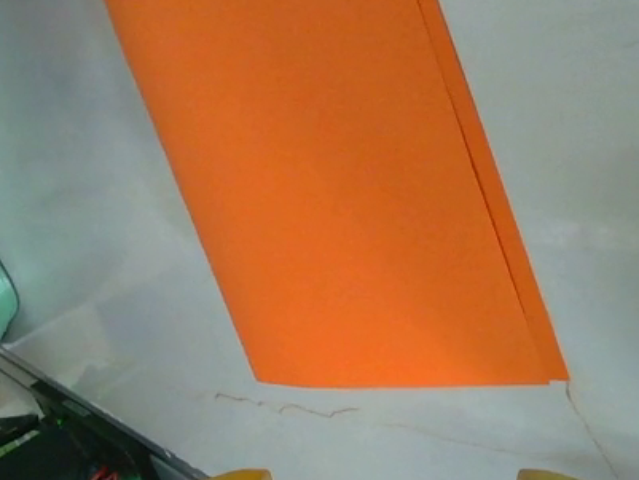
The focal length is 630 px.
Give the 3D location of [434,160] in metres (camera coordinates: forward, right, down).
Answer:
(0.117, 0.022, -0.015)

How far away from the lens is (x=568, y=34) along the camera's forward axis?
8.8 cm

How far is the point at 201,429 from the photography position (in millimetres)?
293

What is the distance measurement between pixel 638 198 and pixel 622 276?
0.047ft

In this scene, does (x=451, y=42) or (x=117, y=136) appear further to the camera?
(x=117, y=136)

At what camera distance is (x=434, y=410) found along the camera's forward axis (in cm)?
15.2

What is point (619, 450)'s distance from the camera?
0.372 ft

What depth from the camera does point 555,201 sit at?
0.333 ft

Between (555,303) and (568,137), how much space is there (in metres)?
0.03

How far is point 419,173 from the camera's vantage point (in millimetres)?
121

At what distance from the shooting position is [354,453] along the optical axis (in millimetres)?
193

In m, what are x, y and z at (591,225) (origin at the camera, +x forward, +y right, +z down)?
(0.098, 0.044, -0.002)

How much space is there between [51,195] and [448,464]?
8.62 inches

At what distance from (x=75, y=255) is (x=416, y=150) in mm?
234

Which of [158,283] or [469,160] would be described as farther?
[158,283]

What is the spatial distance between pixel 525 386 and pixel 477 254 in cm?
3.1

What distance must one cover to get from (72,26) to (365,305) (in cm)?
12.9

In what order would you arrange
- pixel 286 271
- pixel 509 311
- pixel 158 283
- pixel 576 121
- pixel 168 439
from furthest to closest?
pixel 168 439
pixel 158 283
pixel 286 271
pixel 509 311
pixel 576 121

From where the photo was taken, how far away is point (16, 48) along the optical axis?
0.805 feet

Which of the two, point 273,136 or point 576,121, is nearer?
point 576,121

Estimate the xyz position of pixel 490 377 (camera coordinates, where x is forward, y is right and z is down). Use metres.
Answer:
(0.131, 0.037, 0.030)

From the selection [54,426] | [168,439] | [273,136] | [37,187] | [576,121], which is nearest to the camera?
[576,121]

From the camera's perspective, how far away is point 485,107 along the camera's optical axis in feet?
0.34
